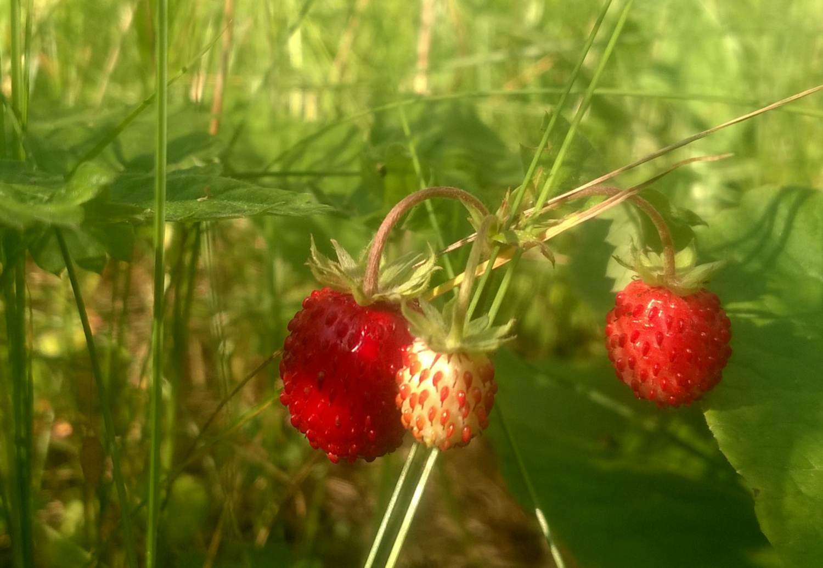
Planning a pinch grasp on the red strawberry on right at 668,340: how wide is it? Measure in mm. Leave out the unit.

12

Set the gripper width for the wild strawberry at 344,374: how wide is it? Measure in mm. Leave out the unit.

11

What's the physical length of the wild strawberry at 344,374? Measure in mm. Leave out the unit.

16

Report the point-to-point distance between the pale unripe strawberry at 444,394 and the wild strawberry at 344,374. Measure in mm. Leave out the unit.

11

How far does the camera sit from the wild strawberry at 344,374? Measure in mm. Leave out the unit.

95

